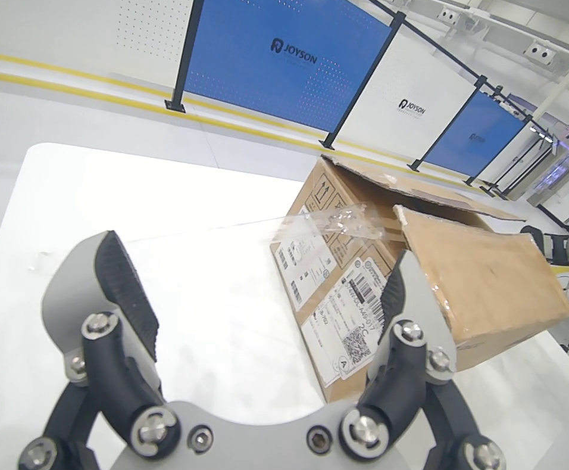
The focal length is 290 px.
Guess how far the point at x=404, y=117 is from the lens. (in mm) 2957mm
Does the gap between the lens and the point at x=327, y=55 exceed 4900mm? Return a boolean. false
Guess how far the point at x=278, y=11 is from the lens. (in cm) 188.2cm
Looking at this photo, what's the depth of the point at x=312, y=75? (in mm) 2307mm
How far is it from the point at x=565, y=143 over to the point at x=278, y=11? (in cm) 507.8cm
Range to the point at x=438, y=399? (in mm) 80mm
